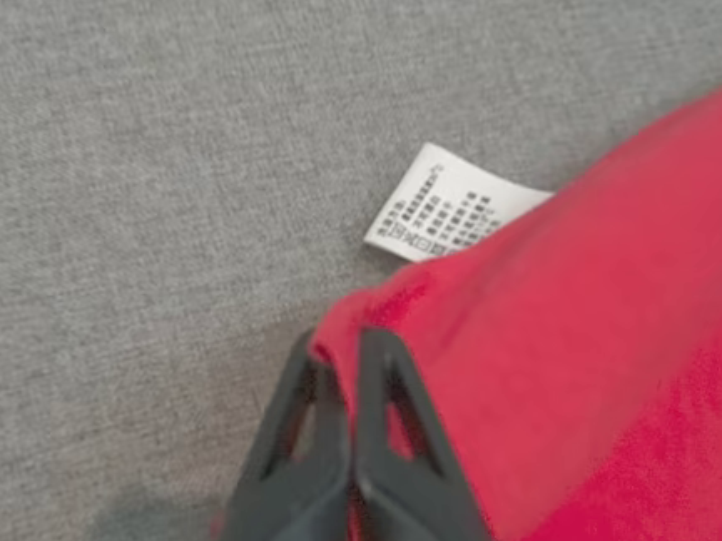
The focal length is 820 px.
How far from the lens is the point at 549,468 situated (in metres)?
0.132

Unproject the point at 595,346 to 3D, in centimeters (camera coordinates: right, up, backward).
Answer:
(4.0, -1.3, -13.7)

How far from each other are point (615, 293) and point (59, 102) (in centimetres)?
11.4

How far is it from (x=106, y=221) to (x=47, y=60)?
0.038m

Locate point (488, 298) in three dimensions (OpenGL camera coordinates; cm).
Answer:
(2.1, -0.4, -13.5)

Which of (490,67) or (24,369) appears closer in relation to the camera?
(24,369)

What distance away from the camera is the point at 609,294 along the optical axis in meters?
0.139

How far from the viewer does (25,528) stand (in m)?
0.142

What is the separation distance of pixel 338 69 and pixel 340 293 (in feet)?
0.168

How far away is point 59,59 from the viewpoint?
0.170 m

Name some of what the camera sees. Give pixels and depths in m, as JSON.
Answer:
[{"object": "white care label", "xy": [452, 202], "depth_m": 0.175}]

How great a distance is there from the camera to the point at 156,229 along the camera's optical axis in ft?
0.531

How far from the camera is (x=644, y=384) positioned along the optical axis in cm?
14.5

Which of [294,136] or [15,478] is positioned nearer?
[15,478]

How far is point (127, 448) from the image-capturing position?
0.149 meters

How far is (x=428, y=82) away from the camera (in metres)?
0.184

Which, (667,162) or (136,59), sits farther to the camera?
(136,59)
